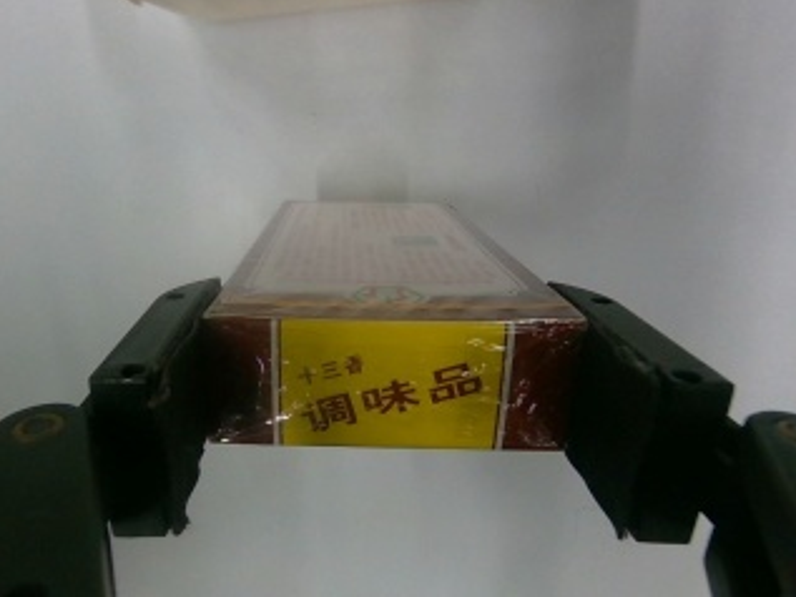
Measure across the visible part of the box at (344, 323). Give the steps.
Real span ≈ 5.6 cm
Endpoints: (204, 320), (583, 329)
Span in the image = sqrt((583 - 204)^2 + (329 - 320)^2) = 379 px
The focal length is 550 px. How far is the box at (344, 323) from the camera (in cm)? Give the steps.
Depth = focal length * real span / span in the image = 550 * 5.6 / 379 = 8.1 cm
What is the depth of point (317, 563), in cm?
28.4
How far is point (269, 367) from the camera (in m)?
0.08
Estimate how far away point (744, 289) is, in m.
0.22
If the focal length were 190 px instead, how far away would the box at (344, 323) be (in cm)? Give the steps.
Depth = focal length * real span / span in the image = 190 * 5.6 / 379 = 2.8 cm
